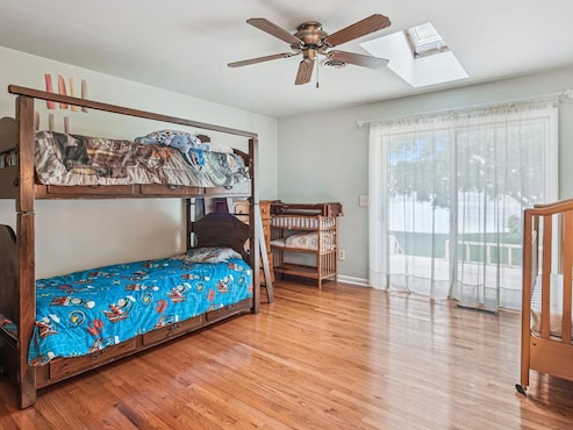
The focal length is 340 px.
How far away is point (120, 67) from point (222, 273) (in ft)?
6.95

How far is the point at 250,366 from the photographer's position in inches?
94.4

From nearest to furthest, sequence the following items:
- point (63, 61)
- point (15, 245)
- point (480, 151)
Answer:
point (15, 245) → point (63, 61) → point (480, 151)

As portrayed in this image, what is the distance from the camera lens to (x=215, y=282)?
304 cm

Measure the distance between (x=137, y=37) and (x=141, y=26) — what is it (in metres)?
0.20

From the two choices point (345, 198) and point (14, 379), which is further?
point (345, 198)

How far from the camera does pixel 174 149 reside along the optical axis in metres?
2.65

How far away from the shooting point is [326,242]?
4.45 m

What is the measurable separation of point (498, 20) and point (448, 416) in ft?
8.10

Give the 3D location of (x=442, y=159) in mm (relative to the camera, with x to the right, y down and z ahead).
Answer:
(1700, -611, 3790)

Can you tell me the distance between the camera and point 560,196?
3283mm

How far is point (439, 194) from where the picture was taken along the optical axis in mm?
3810

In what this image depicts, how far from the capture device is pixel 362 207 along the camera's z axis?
449 centimetres

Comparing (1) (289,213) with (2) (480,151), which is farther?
(1) (289,213)

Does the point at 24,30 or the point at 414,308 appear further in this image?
the point at 414,308

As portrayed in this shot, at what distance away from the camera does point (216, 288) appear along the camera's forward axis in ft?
9.98

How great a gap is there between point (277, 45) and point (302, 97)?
1.44 metres

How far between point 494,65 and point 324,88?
5.14 ft

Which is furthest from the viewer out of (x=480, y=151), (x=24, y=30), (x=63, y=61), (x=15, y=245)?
(x=480, y=151)

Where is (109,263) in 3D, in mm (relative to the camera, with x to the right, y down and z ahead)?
(-1728, 469, 3234)

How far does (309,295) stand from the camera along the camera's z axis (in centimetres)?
408

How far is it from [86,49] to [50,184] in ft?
4.32

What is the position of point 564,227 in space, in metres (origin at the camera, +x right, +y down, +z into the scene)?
(1.54, 0.06, 1.98)
